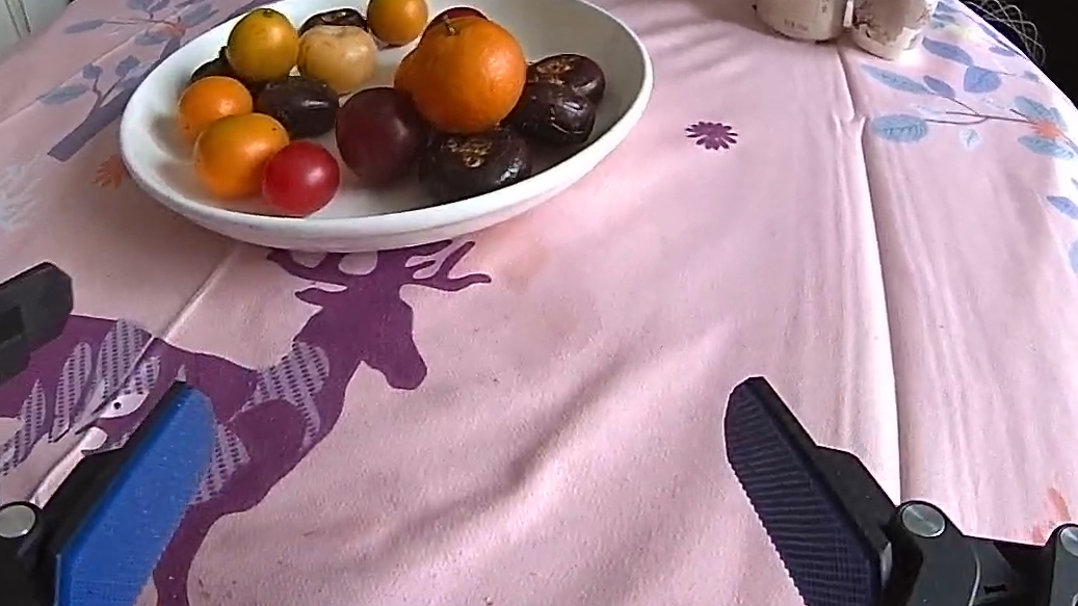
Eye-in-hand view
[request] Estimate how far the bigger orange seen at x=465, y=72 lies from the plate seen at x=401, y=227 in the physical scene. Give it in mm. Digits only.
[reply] 63
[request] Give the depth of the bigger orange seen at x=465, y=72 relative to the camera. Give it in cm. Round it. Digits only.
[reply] 23
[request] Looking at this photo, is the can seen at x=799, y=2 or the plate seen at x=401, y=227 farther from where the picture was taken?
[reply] can
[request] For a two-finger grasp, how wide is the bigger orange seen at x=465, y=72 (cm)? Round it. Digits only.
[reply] 4
